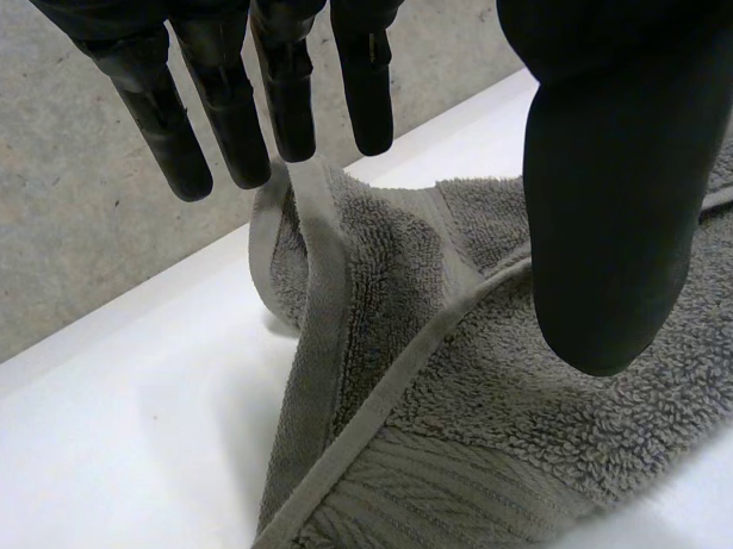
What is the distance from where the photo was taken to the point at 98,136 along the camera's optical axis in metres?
0.549

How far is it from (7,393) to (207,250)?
0.843ft

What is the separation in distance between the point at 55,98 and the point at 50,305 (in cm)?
24.1

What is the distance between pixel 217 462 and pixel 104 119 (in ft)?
1.516

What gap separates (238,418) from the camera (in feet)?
0.961

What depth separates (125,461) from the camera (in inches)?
11.58

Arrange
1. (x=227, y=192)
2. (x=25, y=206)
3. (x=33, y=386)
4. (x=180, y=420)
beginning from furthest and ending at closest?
(x=227, y=192), (x=25, y=206), (x=33, y=386), (x=180, y=420)

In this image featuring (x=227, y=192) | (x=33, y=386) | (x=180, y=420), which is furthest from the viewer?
(x=227, y=192)

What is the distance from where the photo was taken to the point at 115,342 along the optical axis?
0.459 metres

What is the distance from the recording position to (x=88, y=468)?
0.302 meters

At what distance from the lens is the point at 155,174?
1.916 feet

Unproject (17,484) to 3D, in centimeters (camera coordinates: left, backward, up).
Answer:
(23.7, -31.6, -14.2)

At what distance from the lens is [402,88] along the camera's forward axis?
71.4cm

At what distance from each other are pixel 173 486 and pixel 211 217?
16.71 inches

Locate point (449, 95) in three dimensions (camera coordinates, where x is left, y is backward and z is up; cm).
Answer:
(-13.5, -75.4, 28.9)

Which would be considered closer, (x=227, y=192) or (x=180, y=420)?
(x=180, y=420)

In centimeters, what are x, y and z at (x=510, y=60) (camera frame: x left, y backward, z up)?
(-24.8, -79.8, 36.9)

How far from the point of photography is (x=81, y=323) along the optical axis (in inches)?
21.80

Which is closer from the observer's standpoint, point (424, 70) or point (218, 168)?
point (218, 168)

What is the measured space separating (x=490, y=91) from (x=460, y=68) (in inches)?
2.39

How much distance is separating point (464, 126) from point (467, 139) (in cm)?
6.7

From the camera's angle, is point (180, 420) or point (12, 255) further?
point (12, 255)

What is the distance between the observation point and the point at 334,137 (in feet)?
2.235
